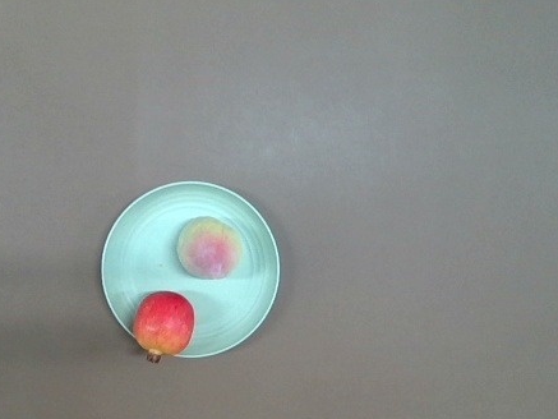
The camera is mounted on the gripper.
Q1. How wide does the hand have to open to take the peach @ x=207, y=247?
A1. Looks like 3.1 in.

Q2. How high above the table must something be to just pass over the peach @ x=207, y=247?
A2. Its top is 2.2 in up.

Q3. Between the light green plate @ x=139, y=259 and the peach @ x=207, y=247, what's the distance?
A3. 4.1 in

